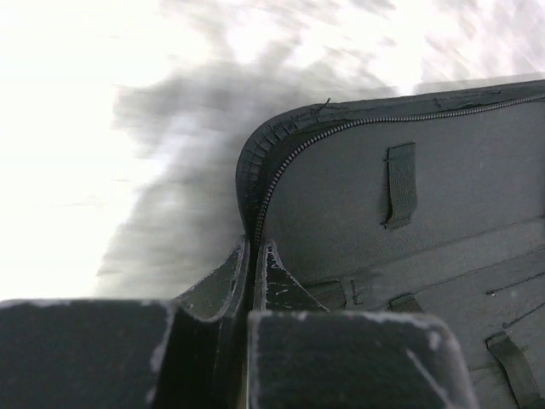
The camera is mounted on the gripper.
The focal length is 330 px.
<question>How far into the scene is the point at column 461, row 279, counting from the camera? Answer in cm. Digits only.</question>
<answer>22.5</answer>
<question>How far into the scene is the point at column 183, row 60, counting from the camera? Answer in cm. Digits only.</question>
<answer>13.1</answer>
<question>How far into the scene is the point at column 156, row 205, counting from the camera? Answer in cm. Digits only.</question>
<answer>14.1</answer>
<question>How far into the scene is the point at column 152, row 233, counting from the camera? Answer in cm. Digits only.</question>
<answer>14.3</answer>
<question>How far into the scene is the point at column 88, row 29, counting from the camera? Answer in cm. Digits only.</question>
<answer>11.9</answer>
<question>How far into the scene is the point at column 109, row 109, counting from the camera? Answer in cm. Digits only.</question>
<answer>12.7</answer>
